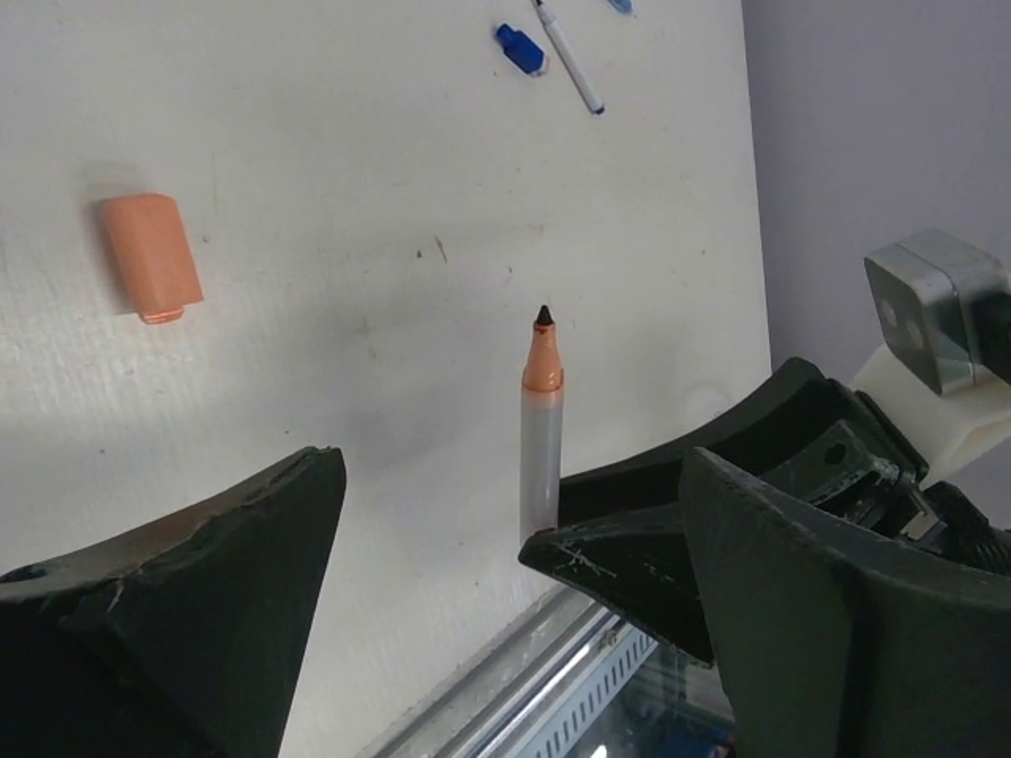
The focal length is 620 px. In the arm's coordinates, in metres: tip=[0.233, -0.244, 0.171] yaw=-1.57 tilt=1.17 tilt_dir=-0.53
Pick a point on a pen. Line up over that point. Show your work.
Pen: at (542, 375)
Going straight down, the gripper lands at: (220, 437)
Offset right in the image ~ 0.046 m
Offset up in the image ~ 0.024 m
Image right, in the arm's axes = (cos(yaw), sin(yaw)) = (cos(-1.57), sin(-1.57)) = (0.001, -1.000)
Image up, in the arm's axes = (-sin(yaw), cos(yaw)) = (1.000, 0.001)
Move = offset right * image right + offset up * image up = 0.046 * (0.001, -1.000) + 0.024 * (1.000, 0.001) = (0.024, -0.046) m
New position = tip + move = (0.233, -0.244) + (0.024, -0.046) = (0.257, -0.290) m
Length of the move = sqrt(0.024**2 + (-0.046)**2) = 0.052 m
Lined up already (within 0.02 m)? 0.052 >= 0.02, so no
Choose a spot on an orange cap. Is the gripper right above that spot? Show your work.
Orange cap: at (146, 229)
Going straight down, the gripper lands at: (220, 437)
Offset right in the image ~ -0.037 m
Offset up in the image ~ 0.073 m
Image right, in the arm's axes = (cos(yaw), sin(yaw)) = (cos(-1.57), sin(-1.57)) = (0.001, -1.000)
Image up, in the arm's axes = (-sin(yaw), cos(yaw)) = (1.000, 0.001)
Move = offset right * image right + offset up * image up = -0.037 * (0.001, -1.000) + 0.073 * (1.000, 0.001) = (0.073, 0.037) m
New position = tip + move = (0.233, -0.244) + (0.073, 0.037) = (0.306, -0.207) m
Length of the move = sqrt(0.073**2 + 0.037**2) = 0.082 m
Lined up (within 0.02 m)? 0.082 >= 0.02, so no
